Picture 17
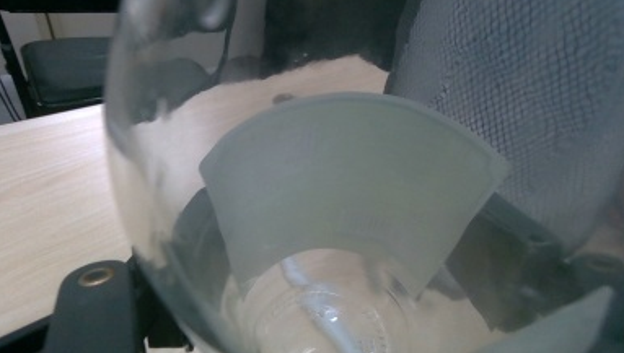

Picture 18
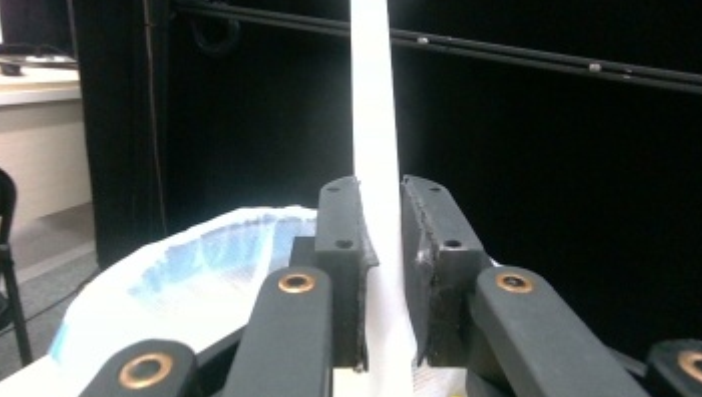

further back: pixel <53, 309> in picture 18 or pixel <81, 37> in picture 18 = Pixel <53, 309> in picture 18
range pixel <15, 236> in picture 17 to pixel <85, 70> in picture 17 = 84.0 centimetres
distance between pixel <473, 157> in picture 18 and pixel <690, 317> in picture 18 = 64.7 centimetres
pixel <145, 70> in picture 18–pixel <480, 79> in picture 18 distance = 102.8 centimetres
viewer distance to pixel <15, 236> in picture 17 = 24.8 centimetres
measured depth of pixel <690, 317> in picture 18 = 108.6 centimetres
